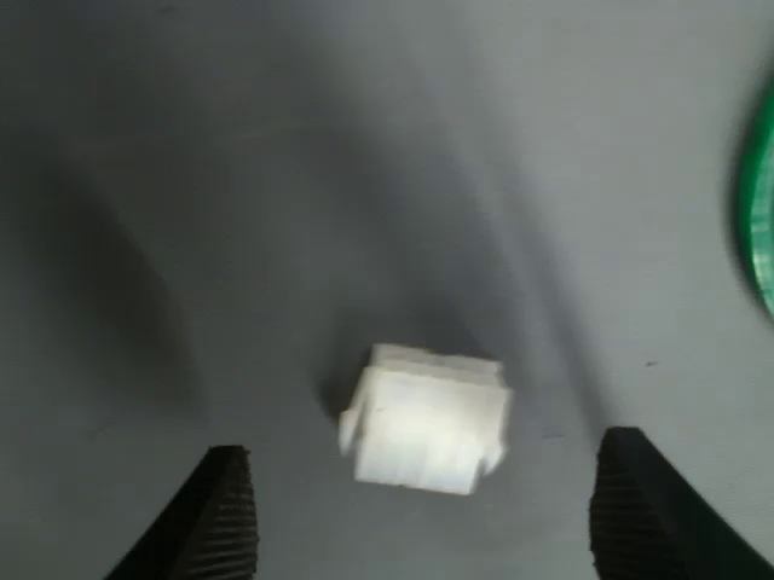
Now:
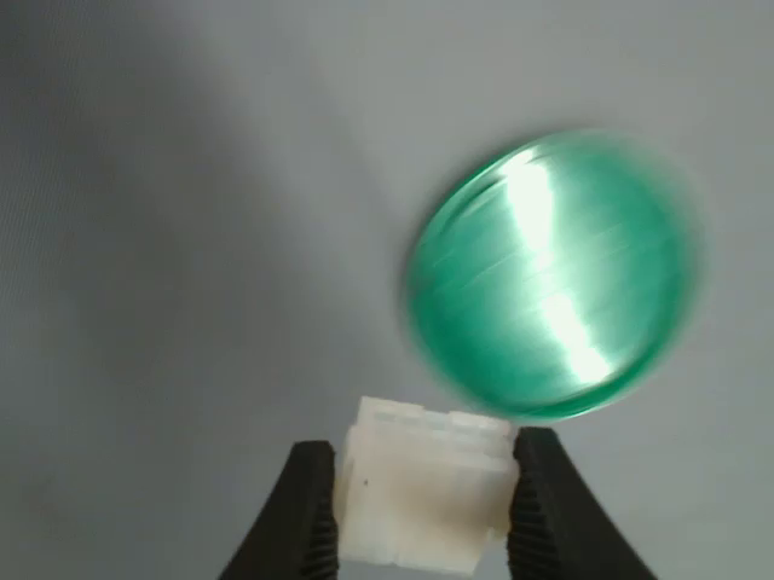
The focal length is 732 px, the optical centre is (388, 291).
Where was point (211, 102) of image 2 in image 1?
out of view
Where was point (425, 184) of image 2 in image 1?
out of view
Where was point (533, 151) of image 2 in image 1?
out of view
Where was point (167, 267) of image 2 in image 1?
[371, 47]
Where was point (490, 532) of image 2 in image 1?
moved
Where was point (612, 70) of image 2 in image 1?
out of view
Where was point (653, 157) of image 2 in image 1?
out of view
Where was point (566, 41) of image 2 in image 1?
out of view
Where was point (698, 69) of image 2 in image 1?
out of view
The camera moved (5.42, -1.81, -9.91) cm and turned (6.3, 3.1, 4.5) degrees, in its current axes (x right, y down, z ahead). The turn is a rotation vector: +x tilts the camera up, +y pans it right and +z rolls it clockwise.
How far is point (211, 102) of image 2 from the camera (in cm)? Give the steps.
In image 1: out of view, so can't triangulate
Depth by eye ≈ 20.7 cm
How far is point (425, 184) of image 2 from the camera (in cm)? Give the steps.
In image 1: out of view, so can't triangulate
Depth by eye ≈ 22.2 cm
